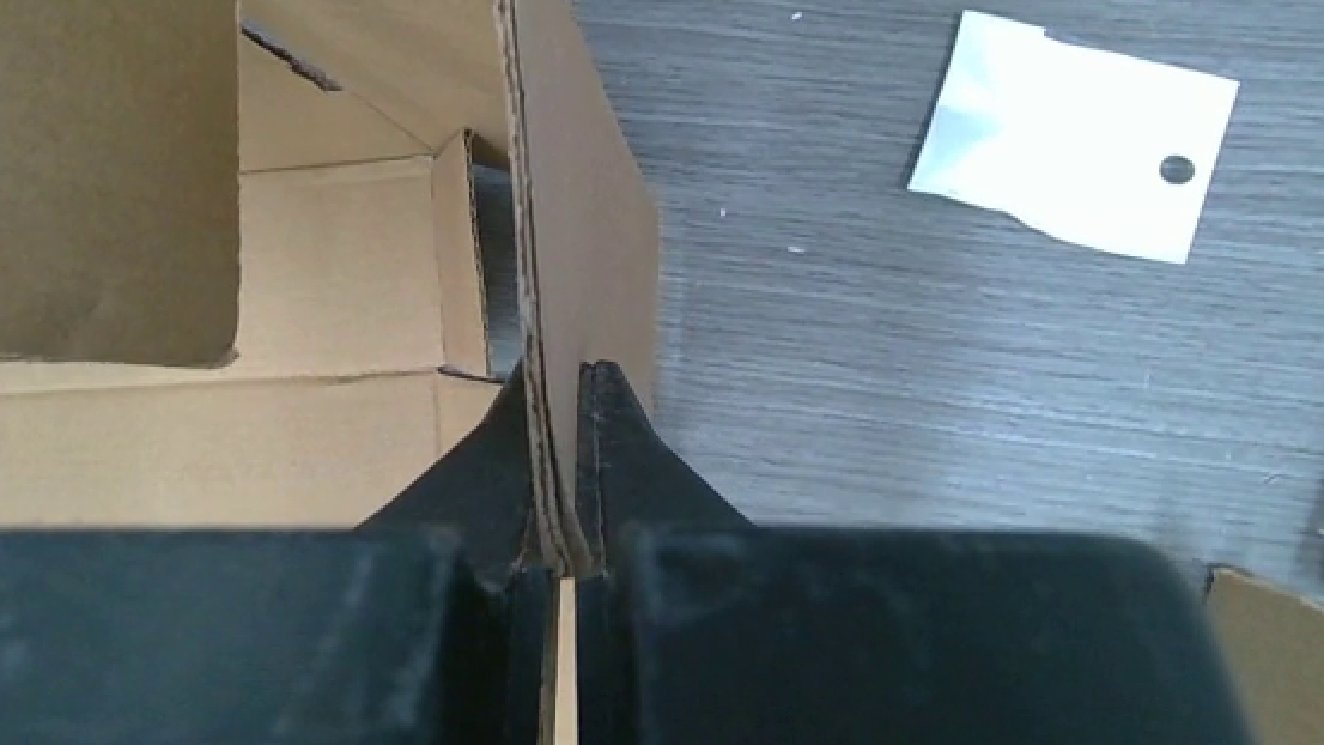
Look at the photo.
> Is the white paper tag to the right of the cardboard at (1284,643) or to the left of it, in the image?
left
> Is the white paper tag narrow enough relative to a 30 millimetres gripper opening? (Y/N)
N
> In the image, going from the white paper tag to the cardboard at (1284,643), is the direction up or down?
down
